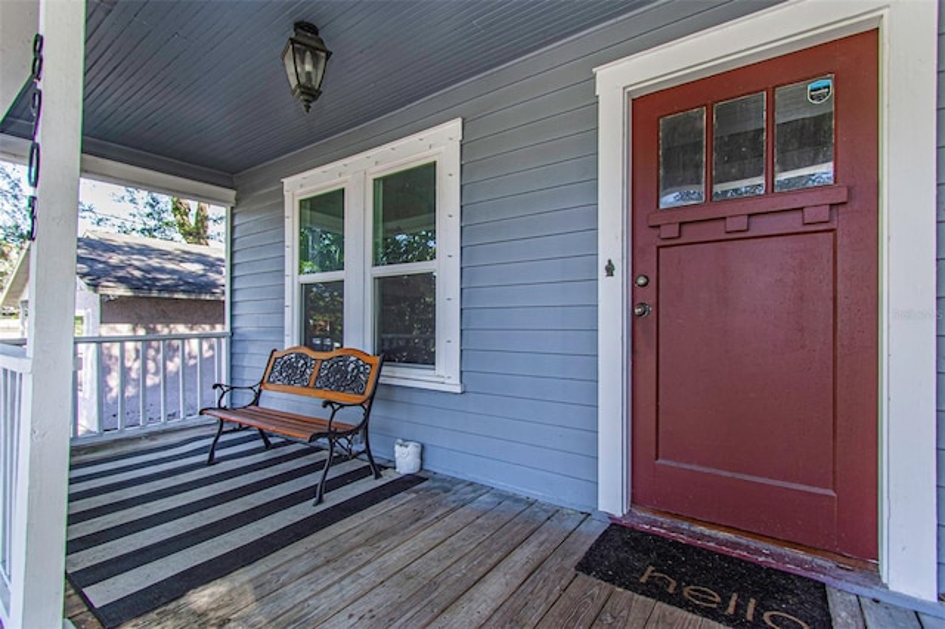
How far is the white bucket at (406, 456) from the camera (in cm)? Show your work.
Opposite edges: (407, 440), (407, 475)
Real size ≈ 22.8 cm
Size in the image = 475 − 440 = 35 px
Focal length ≈ 430 px
Distance = focal length × real size / size in the image = 430 × 22.8 / 35 = 280.1 cm
